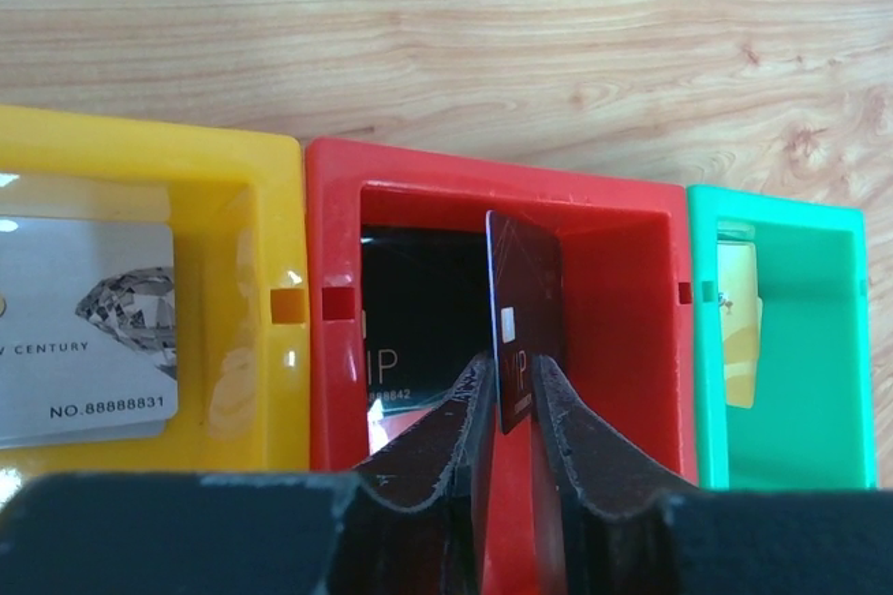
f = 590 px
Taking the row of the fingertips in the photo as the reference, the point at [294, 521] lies below it.
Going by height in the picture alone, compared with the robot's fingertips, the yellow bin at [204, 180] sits higher.
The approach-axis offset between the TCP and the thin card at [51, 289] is 1.3 cm.
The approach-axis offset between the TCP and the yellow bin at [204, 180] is 0.8 cm.
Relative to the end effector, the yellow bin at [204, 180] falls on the left.
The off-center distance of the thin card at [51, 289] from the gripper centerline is 11.6 cm to the left.
